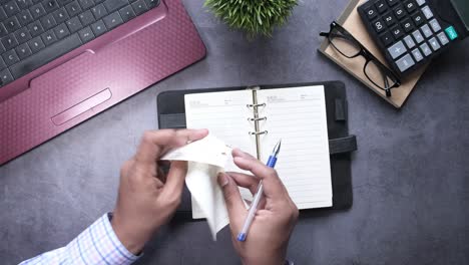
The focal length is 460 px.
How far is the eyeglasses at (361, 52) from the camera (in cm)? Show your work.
Opposite edges: (329, 25), (398, 86)
Actual size ≈ 16.3 cm
Apparent size = √((398 − 329)² + (86 − 25)²) = 92 px
Depth = focal length × actual size / apparent size = 460 × 16.3 / 92 = 81.5 cm
